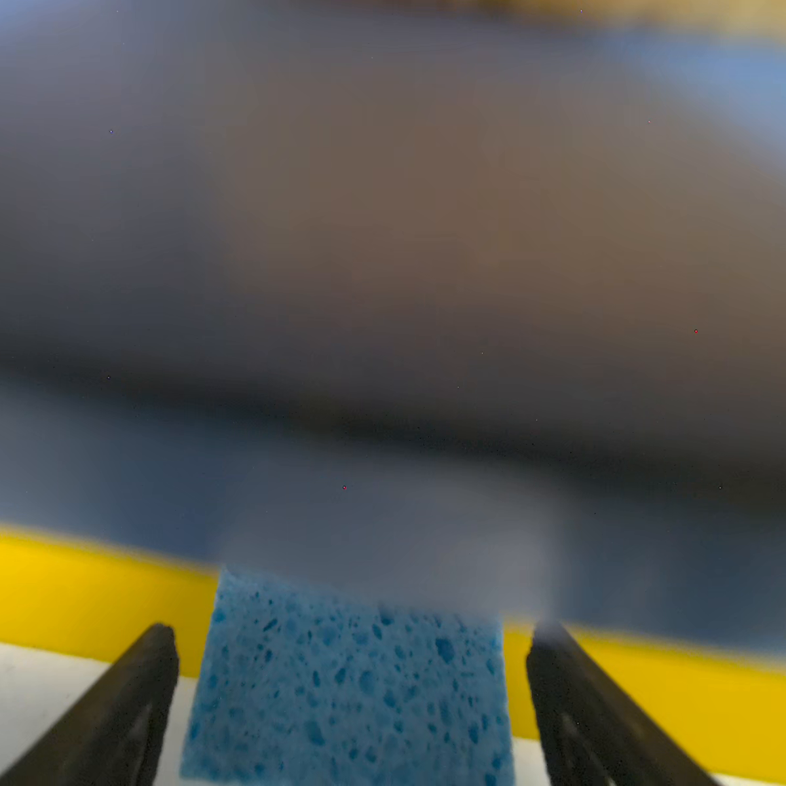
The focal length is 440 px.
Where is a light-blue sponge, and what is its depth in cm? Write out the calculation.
Position in the image: (345, 692)
Opposite edges: (200, 672), (509, 732)
Size in pixels = √((509 - 200)² + (732 - 672)²) = 315 px
Real size ≈ 7.3 cm
Depth = focal length · real size / size in pixels = 440 · 7.3 / 315 = 10.2 cm
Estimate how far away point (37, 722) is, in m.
0.117
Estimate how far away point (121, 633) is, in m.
0.119
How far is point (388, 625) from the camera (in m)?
0.111
